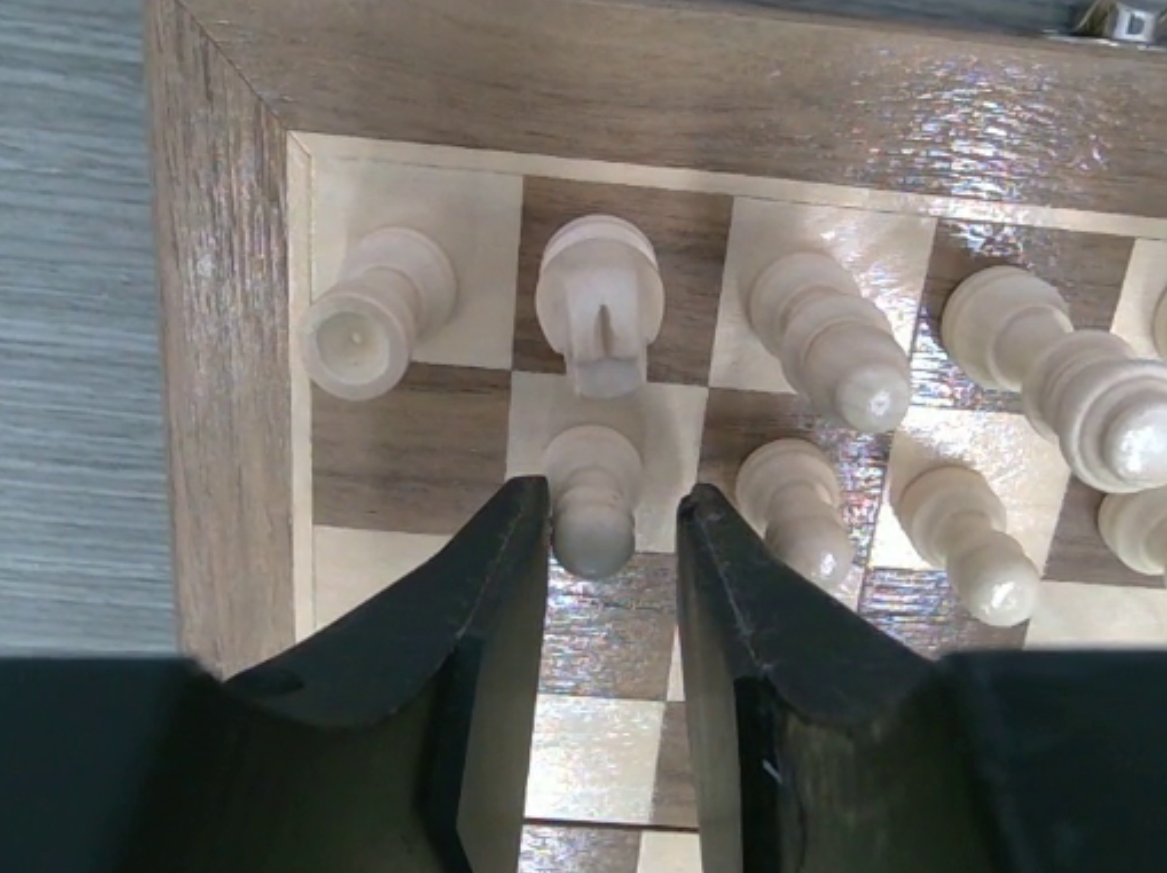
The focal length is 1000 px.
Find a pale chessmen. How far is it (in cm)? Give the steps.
Position in the image: (1106, 399)
Edge pixels: (1032, 421), (1113, 334)
Span in the image = sqrt((1113 - 1032)^2 + (421 - 334)^2) = 119 px
Real span ≈ 1.4 cm
Depth = focal length * real span / span in the image = 1000 * 1.4 / 119 = 11.8 cm
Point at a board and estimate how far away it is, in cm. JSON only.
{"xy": [457, 140], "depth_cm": 14.1}
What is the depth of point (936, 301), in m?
0.151
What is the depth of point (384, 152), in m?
0.142
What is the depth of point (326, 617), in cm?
16.8
